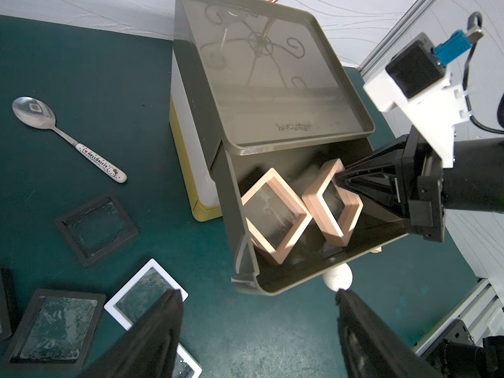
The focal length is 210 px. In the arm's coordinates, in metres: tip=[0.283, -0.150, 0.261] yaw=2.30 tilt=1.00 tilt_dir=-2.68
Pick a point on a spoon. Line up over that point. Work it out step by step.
Spoon: at (31, 111)
Where the gripper would land: (192, 301)
Gap right in the picture ≈ -0.251 m
Gap up in the picture ≈ 0.219 m
Picture right, in the arm's axes = (cos(yaw), sin(yaw)) = (cos(2.30), sin(2.30)) = (-0.666, 0.746)
Picture up, in the arm's axes = (-sin(yaw), cos(yaw)) = (-0.746, -0.666)
Move = gap right × picture right + gap up × picture up = -0.251 × (-0.666, 0.746) + 0.219 × (-0.746, -0.666) = (0.004, -0.333) m
New position = tip + move = (0.283, -0.150) + (0.004, -0.333) = (0.287, -0.483) m
Length of the move = √(0.004² + (-0.333)²) = 0.333 m
Lined up already (within 0.02 m)? 0.333 ≥ 0.02, so no
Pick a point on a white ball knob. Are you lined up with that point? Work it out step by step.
White ball knob: at (337, 277)
Where the gripper would land: (192, 301)
Gap right in the picture ≈ 0.109 m
Gap up in the picture ≈ 0.019 m
Picture right, in the arm's axes = (cos(yaw), sin(yaw)) = (cos(2.30), sin(2.30)) = (-0.666, 0.746)
Picture up, in the arm's axes = (-sin(yaw), cos(yaw)) = (-0.746, -0.666)
Move = gap right × picture right + gap up × picture up = 0.109 × (-0.666, 0.746) + 0.019 × (-0.746, -0.666) = (-0.087, 0.069) m
New position = tip + move = (0.283, -0.150) + (-0.087, 0.069) = (0.196, -0.081) m
Length of the move = √((-0.087)² + 0.069²) = 0.111 m
Lined up (within 0.02 m)? 0.111 ≥ 0.02, so no
